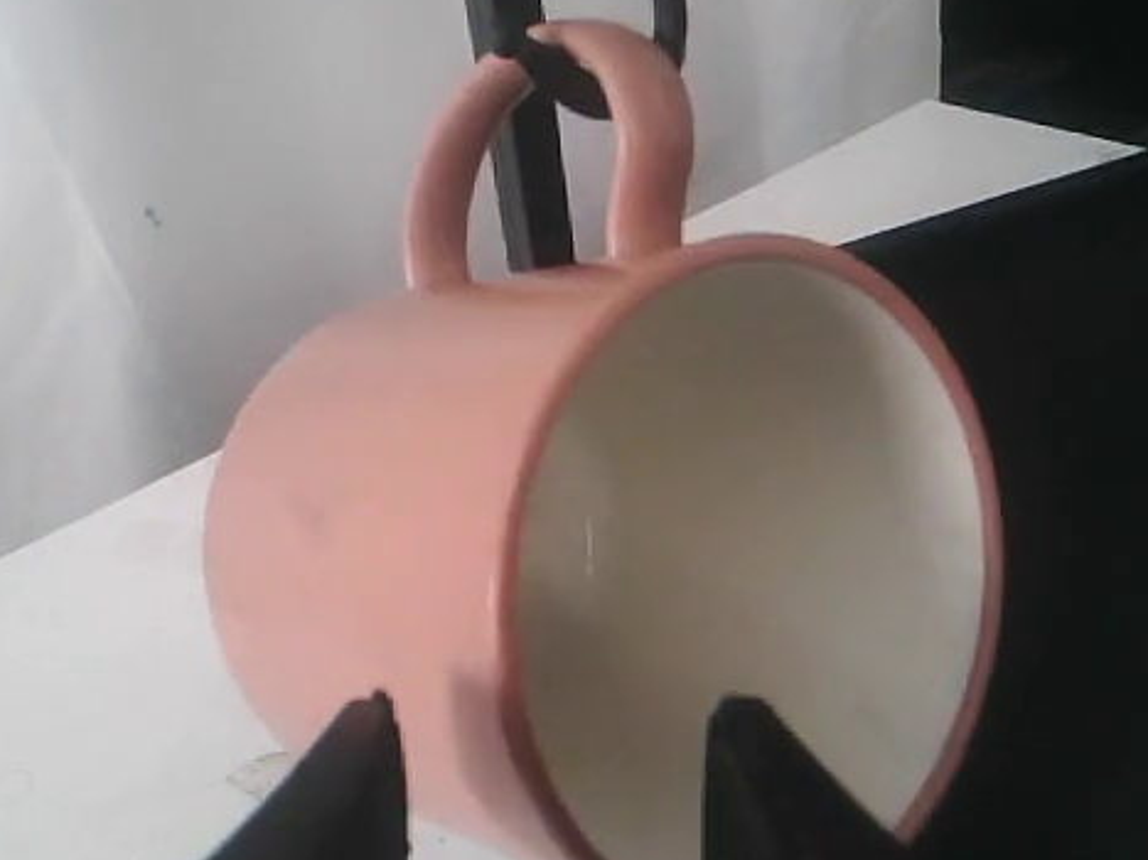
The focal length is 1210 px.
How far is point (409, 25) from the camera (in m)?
0.67
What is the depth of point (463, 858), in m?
0.40
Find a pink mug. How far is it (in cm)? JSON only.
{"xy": [805, 541], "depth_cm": 18.5}
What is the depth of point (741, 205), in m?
0.80
